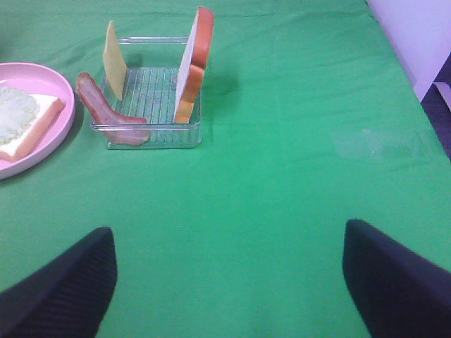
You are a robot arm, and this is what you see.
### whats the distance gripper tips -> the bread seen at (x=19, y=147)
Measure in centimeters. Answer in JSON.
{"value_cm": 39.9}

